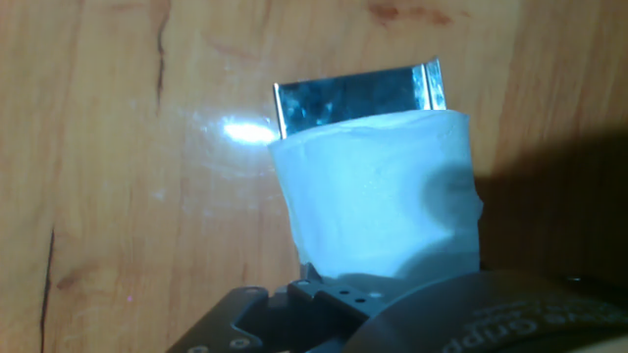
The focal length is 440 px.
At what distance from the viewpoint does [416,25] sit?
27.9 cm

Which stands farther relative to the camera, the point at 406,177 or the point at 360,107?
the point at 360,107

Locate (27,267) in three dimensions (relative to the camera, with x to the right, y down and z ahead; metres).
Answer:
(-0.191, 0.058, 0.291)

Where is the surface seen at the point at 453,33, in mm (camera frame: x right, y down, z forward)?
(83, -90, 278)

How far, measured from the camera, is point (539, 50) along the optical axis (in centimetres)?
27.7

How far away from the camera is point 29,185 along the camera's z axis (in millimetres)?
290

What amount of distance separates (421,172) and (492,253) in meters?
0.113

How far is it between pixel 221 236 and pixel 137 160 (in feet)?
0.240

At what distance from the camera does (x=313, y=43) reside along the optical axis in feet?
0.923

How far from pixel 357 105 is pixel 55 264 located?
222 millimetres

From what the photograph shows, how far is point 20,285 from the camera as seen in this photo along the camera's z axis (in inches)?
11.49

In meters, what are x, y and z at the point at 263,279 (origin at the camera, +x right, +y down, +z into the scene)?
(-0.037, 0.066, 0.287)

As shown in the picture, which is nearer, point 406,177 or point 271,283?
point 406,177

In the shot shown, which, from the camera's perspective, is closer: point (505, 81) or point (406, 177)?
point (406, 177)

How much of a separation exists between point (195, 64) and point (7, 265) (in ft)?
0.595

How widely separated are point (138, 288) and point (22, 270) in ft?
0.258

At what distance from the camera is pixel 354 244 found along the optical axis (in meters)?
0.199

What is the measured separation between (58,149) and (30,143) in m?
0.019

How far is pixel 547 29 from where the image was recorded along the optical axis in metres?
0.277

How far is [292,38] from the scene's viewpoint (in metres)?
0.282

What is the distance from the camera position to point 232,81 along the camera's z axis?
0.284 m
